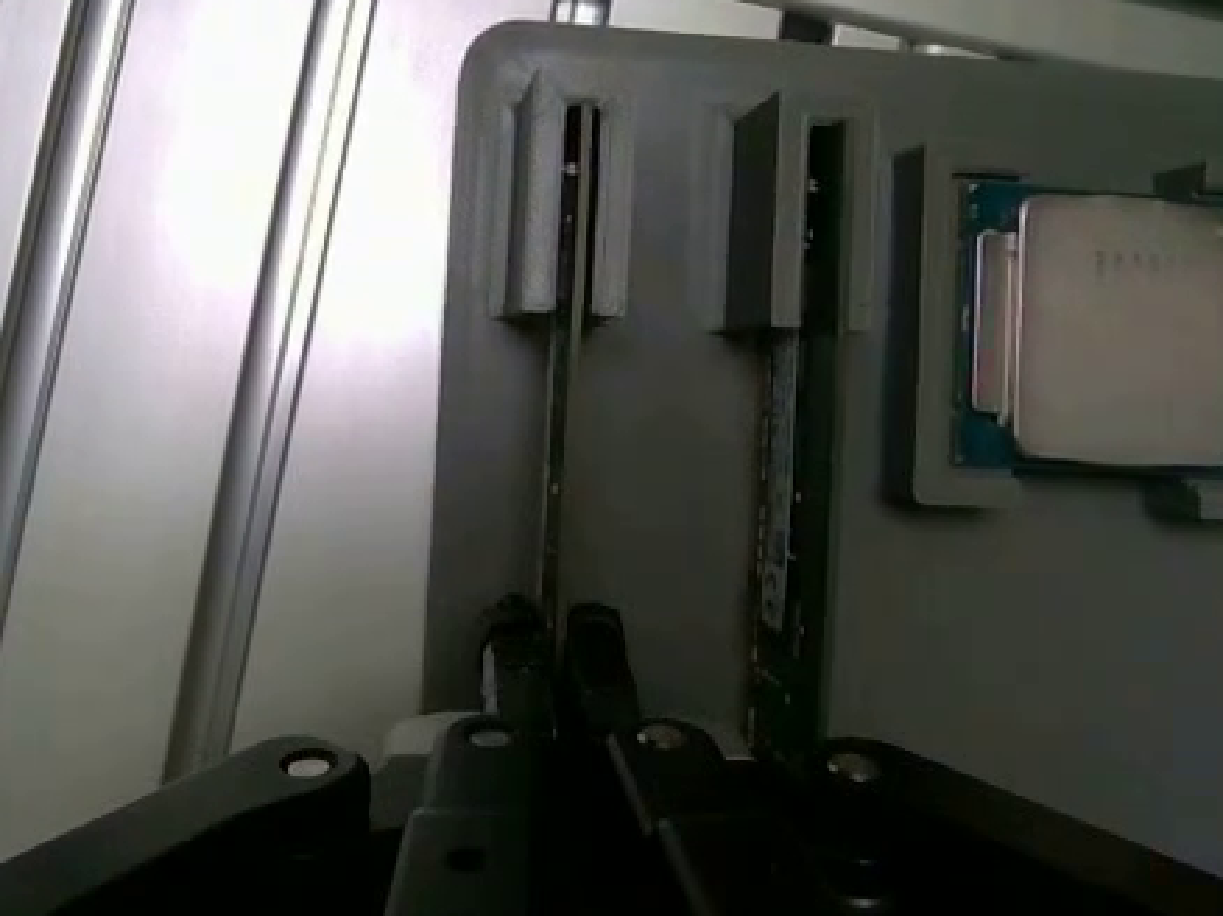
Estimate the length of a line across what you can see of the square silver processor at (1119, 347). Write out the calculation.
True size ≈ 4.1 cm
Opposite edges: (1115, 465), (1126, 200)
Apparent size = √((1126 − 1115)² + (465 − 200)²) = 265 px
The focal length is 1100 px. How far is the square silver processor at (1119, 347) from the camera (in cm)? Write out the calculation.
Depth = focal length × true size ÷ apparent size = 1100 × 4.1 ÷ 265 = 17.0 cm
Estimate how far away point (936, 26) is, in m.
0.192
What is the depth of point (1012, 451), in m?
0.169
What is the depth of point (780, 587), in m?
0.164
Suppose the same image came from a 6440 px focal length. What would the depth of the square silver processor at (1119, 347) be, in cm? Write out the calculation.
Depth = focal length × true size ÷ apparent size = 6440 × 4.1 ÷ 265 = 99.6 cm
